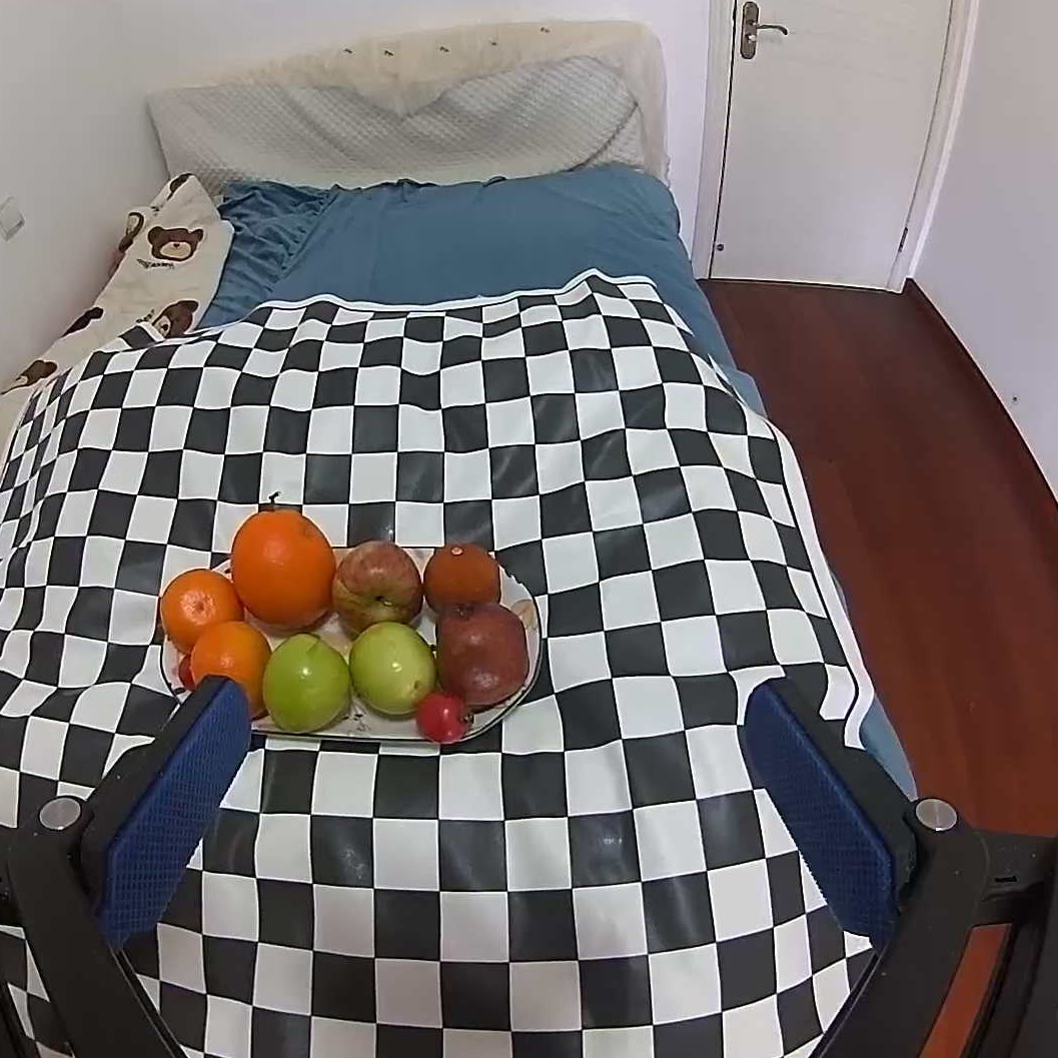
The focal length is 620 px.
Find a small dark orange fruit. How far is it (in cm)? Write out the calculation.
Position in the image: (462, 575)
Edge pixels: (423, 581), (498, 569)
Apparent size = sqrt((498 - 423)**2 + (581 - 569)**2) = 76 px
True size ~ 5.2 cm
Distance = focal length * true size / apparent size = 620 * 5.2 / 76 = 42.4 cm
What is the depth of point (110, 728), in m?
0.357
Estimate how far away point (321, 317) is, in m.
0.618
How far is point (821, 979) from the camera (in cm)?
25.1
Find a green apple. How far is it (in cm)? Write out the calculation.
Position in the image: (390, 660)
Edge pixels: (356, 638), (424, 695)
Apparent size = sqrt((424 - 356)**2 + (695 - 638)**2) = 89 px
True size ~ 5.6 cm
Distance = focal length * true size / apparent size = 620 * 5.6 / 89 = 39.0 cm
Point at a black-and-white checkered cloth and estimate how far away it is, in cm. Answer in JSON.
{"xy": [563, 918], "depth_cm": 29.3}
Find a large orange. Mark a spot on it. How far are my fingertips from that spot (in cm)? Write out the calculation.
Where the fingertips would meet: pixel (499, 675), depth ~ 12.9 cm
Large orange: pixel (279, 552), depth ~ 40.6 cm
Forward = object depth - fingertip depth = 40.6 - 12.9 = 27.7 cm
Right of the fingertips ~ -14.8 cm
Down from the fingertips ~ -0.5 cm
Total distance = sqrt(forward**2 + right**2 + down**2) = sqrt(27.7**2 + (-14.8)**2 + (-0.5)**2) = 31.4 cm
